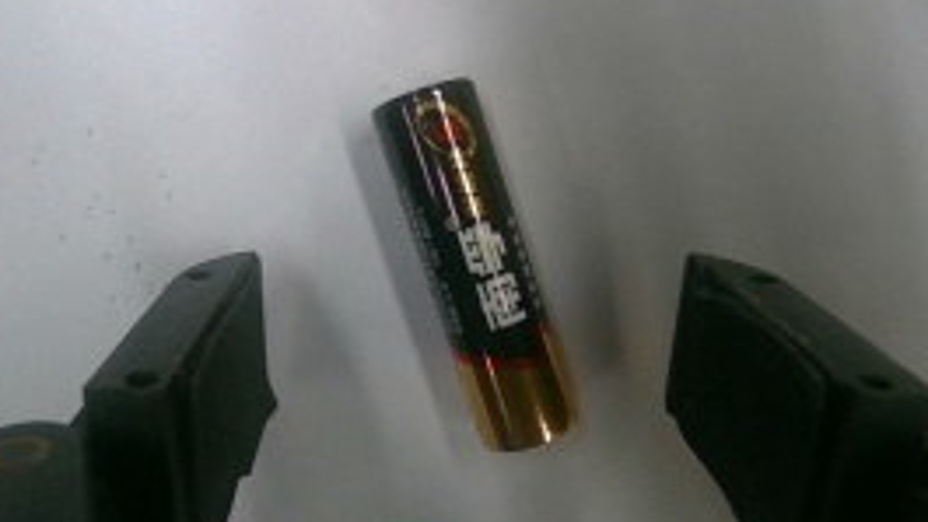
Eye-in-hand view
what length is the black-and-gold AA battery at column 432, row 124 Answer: It comes to about 4.8 cm.
